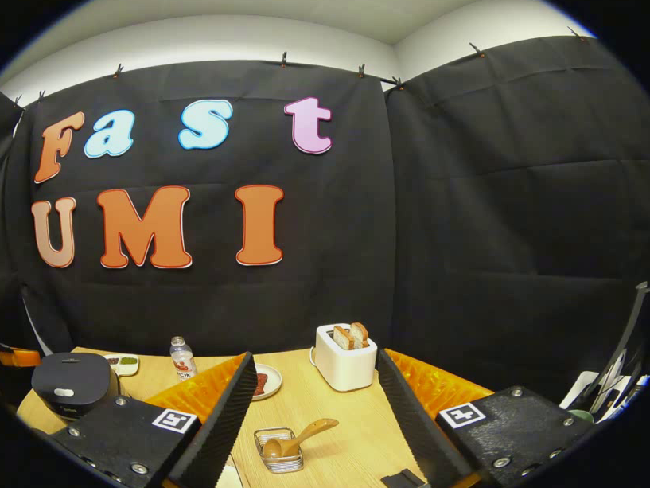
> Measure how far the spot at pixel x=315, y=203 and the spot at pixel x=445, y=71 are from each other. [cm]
84.2 cm
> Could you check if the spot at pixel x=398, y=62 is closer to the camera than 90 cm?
nope
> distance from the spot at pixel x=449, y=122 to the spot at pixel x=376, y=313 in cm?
90.5 cm
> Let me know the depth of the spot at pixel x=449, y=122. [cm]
77.0 cm
